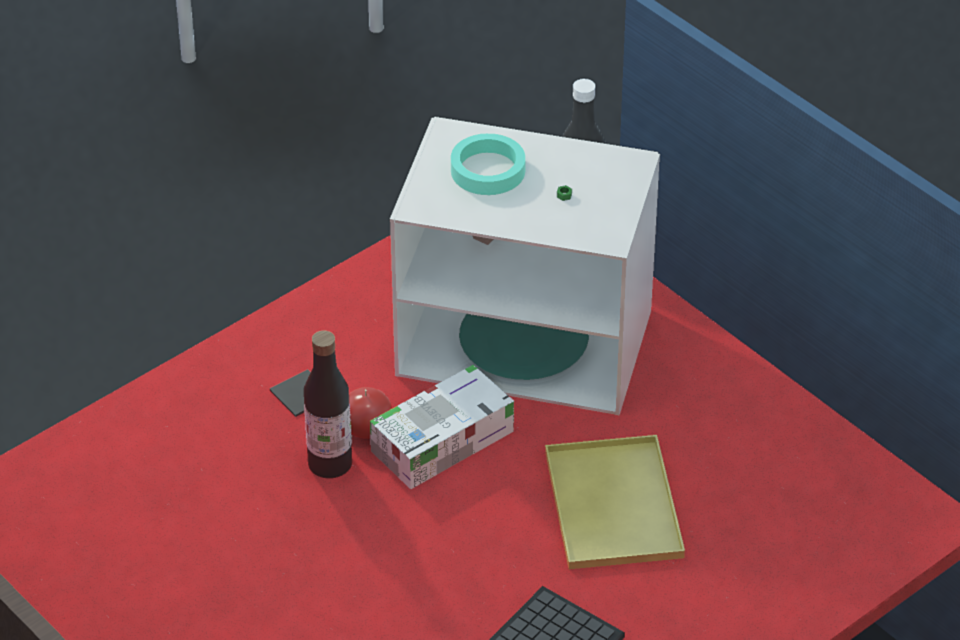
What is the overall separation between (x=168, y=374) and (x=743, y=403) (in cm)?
79.9

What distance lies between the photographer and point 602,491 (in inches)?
148.07

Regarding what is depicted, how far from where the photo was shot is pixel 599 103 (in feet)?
17.92

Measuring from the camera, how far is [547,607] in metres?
3.60

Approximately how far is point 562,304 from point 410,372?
253 millimetres

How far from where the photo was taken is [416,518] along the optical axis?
12.238 feet

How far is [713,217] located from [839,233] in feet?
0.93

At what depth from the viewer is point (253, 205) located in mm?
5244

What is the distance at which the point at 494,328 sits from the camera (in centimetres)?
398.2

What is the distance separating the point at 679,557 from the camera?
367.6 centimetres

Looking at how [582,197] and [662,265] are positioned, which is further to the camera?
[662,265]

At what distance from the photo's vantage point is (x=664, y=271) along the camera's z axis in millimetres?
4506

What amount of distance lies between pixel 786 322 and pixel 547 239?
0.73m

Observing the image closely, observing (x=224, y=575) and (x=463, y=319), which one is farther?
(x=463, y=319)

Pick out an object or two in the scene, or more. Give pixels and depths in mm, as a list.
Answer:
- bottle (327, 412): 3697 mm

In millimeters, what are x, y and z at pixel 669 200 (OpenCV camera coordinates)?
(296, -186, 4402)

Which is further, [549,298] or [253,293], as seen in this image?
[253,293]

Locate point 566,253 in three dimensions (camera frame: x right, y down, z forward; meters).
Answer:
(0.119, -0.092, 3.890)
